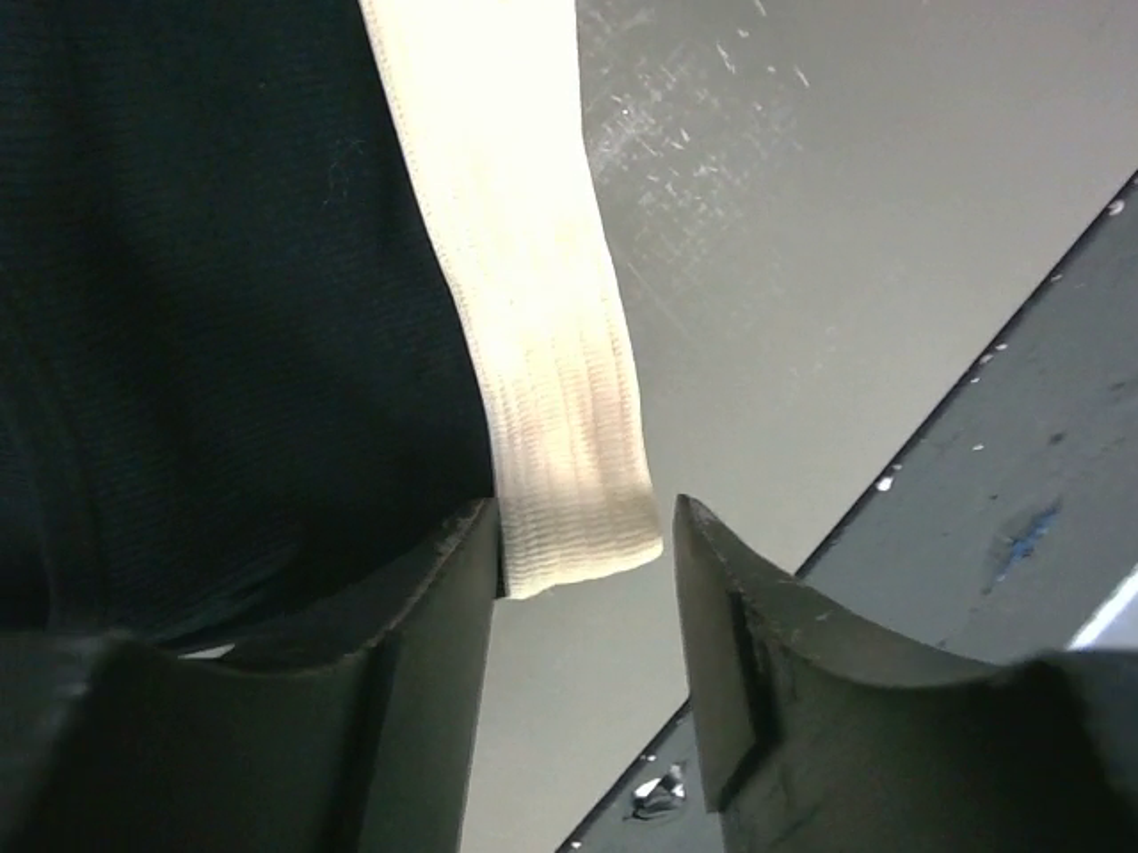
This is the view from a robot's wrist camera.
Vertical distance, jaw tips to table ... 1.1 inches
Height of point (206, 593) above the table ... 0.6 inches
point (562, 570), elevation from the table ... 0.7 inches
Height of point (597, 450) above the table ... 0.6 inches
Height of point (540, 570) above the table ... 0.6 inches
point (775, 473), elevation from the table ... 0.0 inches
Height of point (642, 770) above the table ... 0.0 inches
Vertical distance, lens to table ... 6.2 inches
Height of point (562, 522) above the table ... 0.7 inches
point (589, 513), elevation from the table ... 0.7 inches
